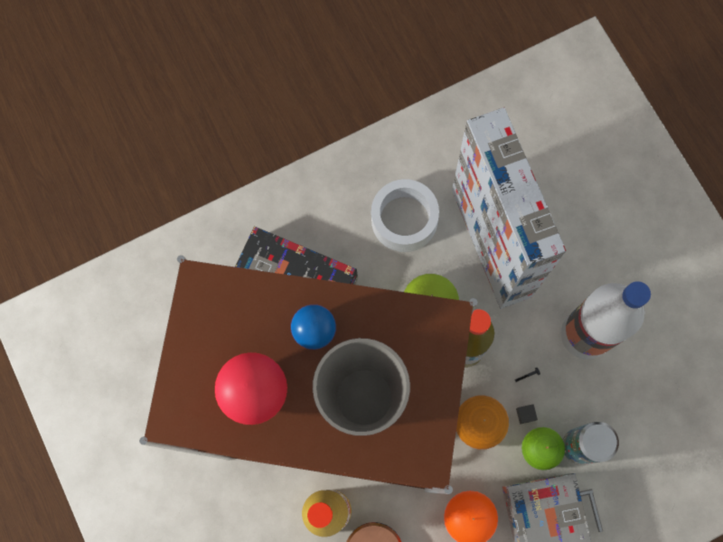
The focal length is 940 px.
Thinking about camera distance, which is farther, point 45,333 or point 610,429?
point 45,333

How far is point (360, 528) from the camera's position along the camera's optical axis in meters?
1.32

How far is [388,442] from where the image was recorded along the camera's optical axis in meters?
0.89

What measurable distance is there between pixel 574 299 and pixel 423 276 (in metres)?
0.24

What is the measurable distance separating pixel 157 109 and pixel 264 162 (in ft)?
0.99

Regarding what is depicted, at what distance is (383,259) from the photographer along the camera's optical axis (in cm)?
144.4

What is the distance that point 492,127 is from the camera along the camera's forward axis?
1.18 metres

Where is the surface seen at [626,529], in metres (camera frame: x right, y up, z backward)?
(0.381, -0.372, -1.343)

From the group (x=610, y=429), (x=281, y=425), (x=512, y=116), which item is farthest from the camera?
(x=512, y=116)

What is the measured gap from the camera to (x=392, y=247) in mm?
1434

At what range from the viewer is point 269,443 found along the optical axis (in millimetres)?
893

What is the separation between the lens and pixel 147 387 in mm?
1409

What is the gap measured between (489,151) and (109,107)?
4.656 feet

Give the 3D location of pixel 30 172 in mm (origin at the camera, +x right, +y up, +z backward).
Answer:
(-812, 243, -2295)

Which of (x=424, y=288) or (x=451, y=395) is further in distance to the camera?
(x=424, y=288)

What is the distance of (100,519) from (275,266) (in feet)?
1.47

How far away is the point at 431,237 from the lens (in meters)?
1.44
